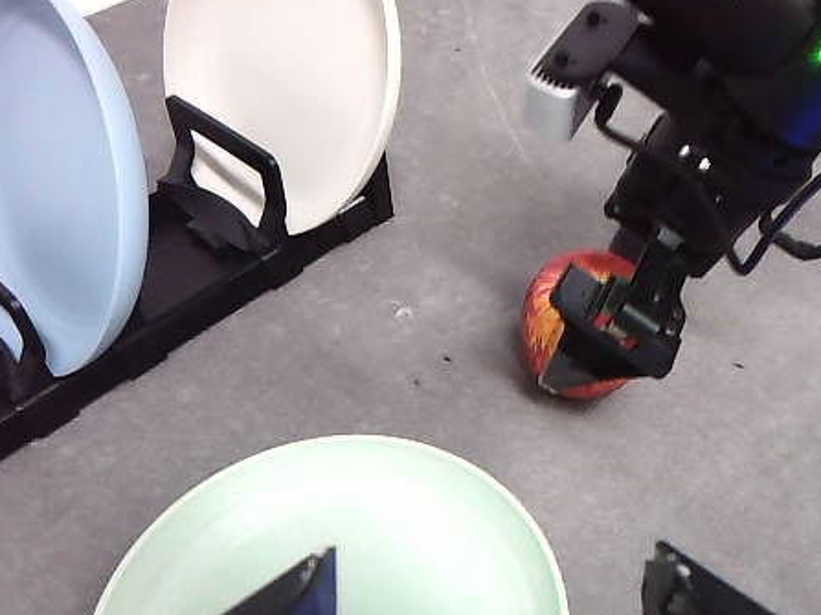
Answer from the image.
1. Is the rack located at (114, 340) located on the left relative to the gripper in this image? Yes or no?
yes
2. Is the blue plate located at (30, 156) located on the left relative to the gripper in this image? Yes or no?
yes
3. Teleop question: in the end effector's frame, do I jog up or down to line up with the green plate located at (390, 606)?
down
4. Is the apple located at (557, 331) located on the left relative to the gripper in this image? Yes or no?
no
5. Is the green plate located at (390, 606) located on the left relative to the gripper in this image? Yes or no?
yes
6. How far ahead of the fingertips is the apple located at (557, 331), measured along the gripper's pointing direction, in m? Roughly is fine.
approx. 0.29 meters
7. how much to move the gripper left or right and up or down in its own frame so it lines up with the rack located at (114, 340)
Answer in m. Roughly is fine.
left by 0.19 meters and down by 0.05 meters
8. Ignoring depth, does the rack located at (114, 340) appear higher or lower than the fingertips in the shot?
higher
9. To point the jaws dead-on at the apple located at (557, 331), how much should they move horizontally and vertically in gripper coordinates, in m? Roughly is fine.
right by 0.03 meters and down by 0.04 meters
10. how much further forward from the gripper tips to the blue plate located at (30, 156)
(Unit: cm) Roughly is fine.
approx. 35 centimeters
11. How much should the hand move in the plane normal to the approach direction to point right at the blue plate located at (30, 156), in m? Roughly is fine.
left by 0.25 meters and up by 0.04 meters
